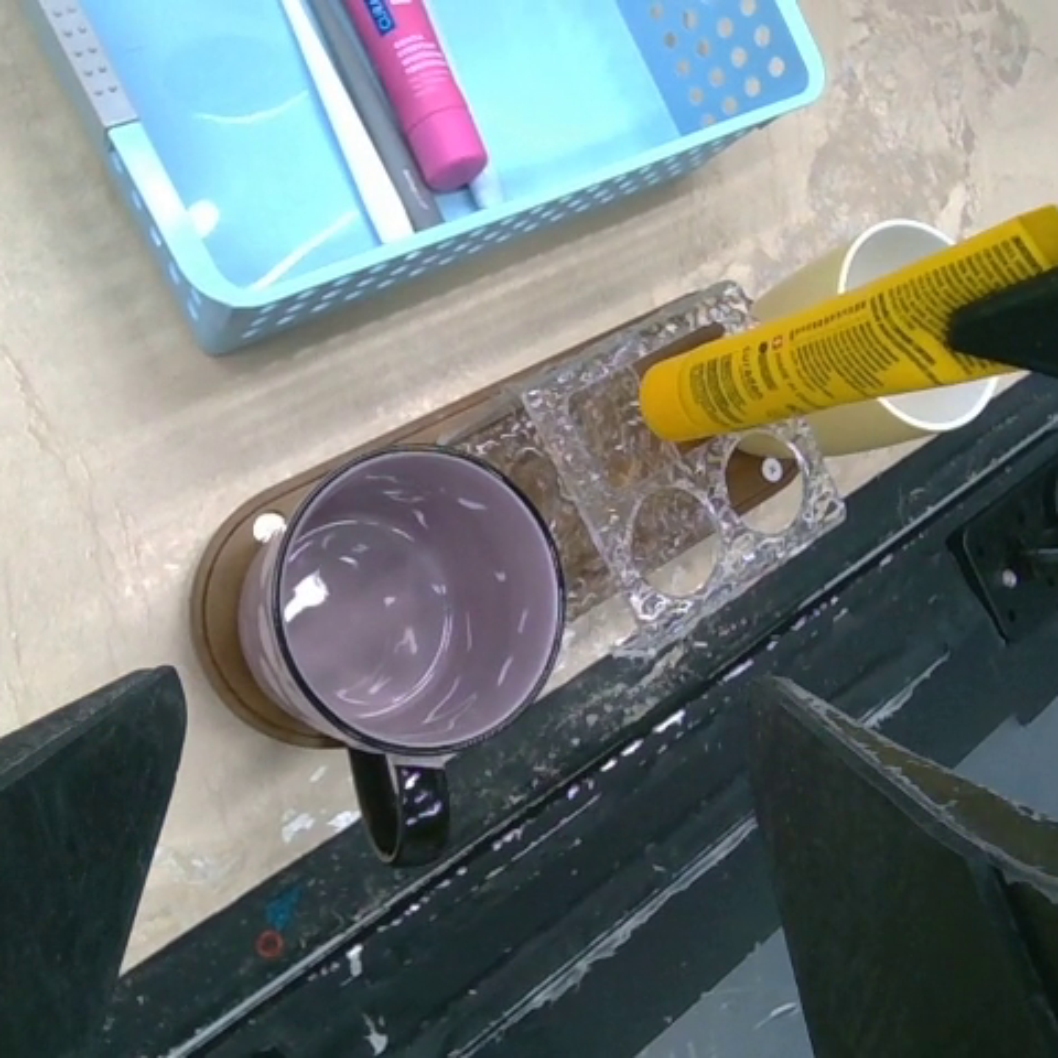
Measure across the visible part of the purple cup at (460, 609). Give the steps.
True size ≈ 9.0 cm
Opposite edges: (302, 721), (553, 544)
Size in the image = √((553 - 302)² + (721 - 544)²) = 307 px
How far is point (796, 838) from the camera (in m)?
0.121
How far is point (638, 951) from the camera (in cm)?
40.5
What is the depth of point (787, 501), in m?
0.353
